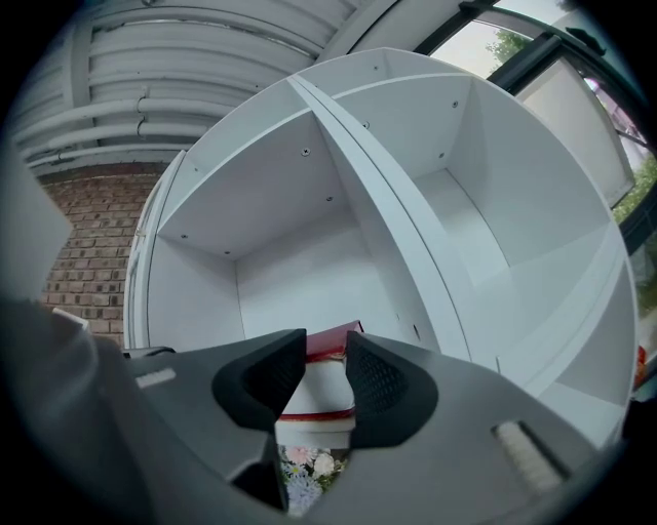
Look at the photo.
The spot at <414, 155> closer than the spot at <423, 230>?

No

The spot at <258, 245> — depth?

41 centimetres

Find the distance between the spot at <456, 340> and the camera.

6 centimetres

